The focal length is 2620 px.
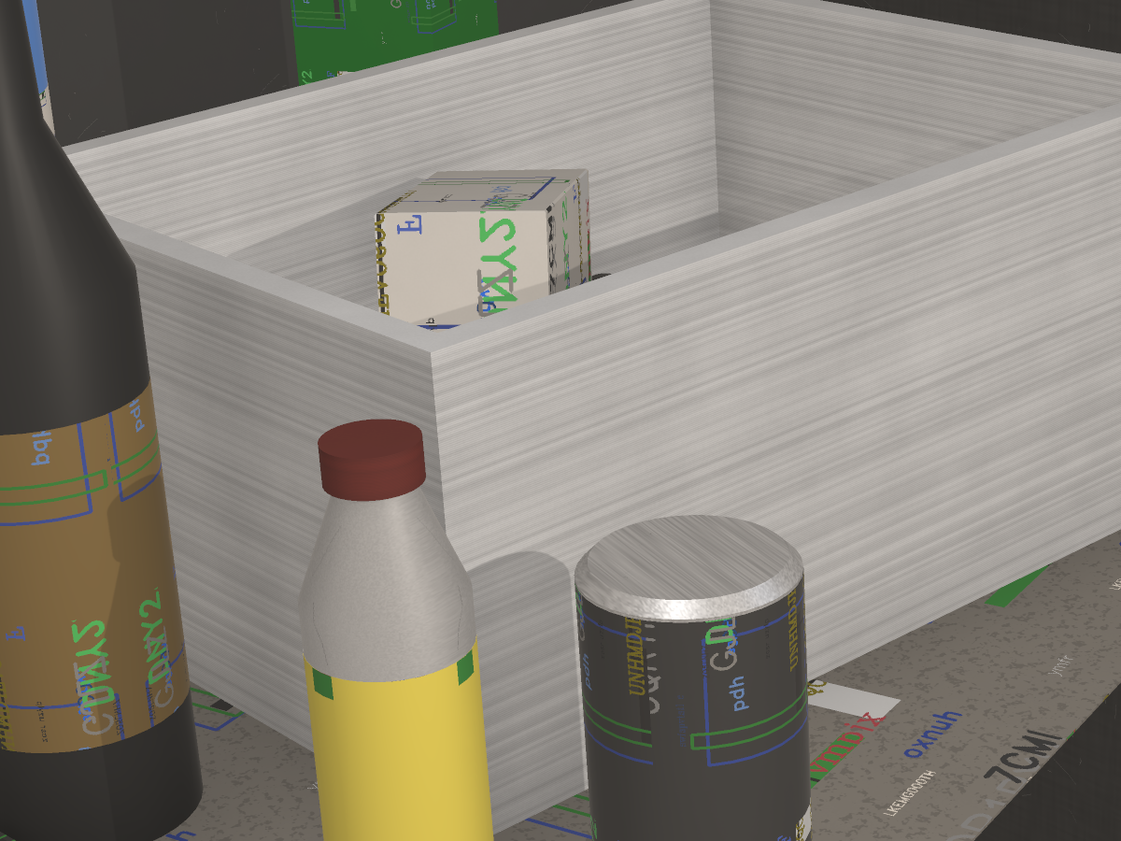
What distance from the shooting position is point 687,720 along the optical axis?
736mm

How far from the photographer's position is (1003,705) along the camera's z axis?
91.3 cm

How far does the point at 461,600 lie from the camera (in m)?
0.76

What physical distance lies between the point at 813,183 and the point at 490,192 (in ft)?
0.71

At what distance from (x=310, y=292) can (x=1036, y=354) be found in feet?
0.95

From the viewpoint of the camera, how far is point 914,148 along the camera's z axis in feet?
3.77

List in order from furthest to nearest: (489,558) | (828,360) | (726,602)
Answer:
1. (828,360)
2. (489,558)
3. (726,602)

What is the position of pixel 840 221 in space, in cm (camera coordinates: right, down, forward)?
(9.5, -6.7, 88.9)

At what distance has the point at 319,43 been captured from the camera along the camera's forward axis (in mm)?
1267

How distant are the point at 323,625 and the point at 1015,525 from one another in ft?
1.13

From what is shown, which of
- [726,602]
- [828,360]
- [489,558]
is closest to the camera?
[726,602]

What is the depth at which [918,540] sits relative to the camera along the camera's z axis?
37.78 inches

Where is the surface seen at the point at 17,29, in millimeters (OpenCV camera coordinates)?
(-163, -117, 785)

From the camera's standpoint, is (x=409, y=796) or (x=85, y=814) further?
(x=85, y=814)

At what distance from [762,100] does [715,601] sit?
1.734 ft

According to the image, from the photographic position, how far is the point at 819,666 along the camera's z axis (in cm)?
94.0

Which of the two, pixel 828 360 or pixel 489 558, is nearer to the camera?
pixel 489 558

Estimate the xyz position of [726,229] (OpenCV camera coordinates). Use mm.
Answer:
(80, -92, 1259)

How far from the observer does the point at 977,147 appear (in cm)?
111.9

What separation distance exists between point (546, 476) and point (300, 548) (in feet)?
0.33

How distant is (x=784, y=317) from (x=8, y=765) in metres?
0.29

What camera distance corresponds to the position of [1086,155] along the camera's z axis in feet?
3.18

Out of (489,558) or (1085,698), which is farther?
(1085,698)
